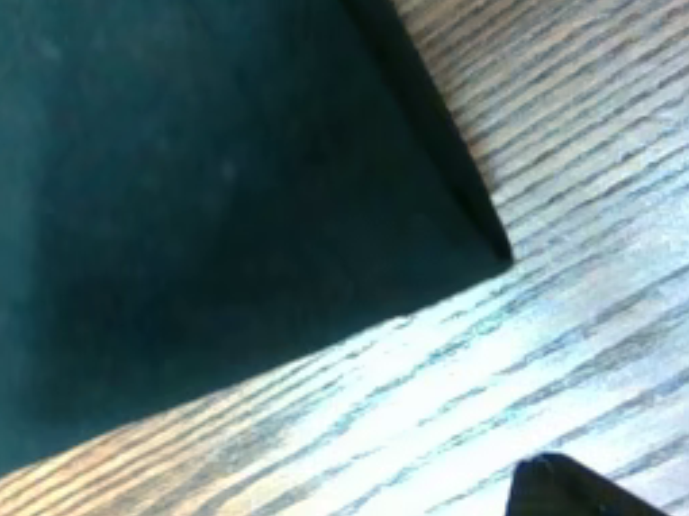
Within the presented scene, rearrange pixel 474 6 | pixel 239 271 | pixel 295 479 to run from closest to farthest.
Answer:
pixel 474 6
pixel 239 271
pixel 295 479

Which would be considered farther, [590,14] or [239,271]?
[239,271]

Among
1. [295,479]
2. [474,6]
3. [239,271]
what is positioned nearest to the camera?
[474,6]

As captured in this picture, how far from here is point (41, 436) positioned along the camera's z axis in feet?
0.568

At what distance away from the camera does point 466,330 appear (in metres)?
0.160

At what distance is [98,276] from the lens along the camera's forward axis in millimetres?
155

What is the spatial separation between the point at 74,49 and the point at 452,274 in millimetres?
73

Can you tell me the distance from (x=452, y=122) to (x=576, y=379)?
5.2cm

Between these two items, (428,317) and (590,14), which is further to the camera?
(428,317)

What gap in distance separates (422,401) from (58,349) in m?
0.068

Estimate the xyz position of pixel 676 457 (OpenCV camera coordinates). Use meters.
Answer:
(0.056, 0.034, 0.172)

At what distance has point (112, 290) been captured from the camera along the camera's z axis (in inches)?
6.16

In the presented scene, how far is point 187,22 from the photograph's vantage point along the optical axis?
5.23 inches

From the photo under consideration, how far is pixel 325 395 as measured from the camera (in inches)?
6.59

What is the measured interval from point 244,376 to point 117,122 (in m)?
0.054

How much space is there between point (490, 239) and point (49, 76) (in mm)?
77

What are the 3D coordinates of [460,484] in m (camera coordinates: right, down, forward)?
(0.020, 0.042, 0.176)

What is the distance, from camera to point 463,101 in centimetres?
14.0

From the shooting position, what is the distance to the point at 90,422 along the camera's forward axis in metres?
0.171

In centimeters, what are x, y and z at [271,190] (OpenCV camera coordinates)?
(-1.2, -1.1, 14.7)

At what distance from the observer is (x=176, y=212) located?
14.9cm
